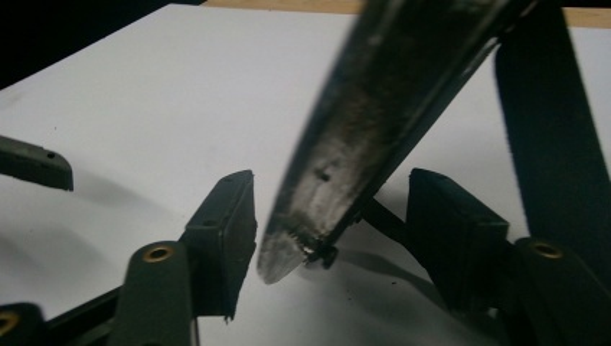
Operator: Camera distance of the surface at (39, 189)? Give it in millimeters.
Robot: 222
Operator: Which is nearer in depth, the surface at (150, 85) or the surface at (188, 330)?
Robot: surface at (188, 330)
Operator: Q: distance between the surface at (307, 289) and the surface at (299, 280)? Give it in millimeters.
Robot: 6
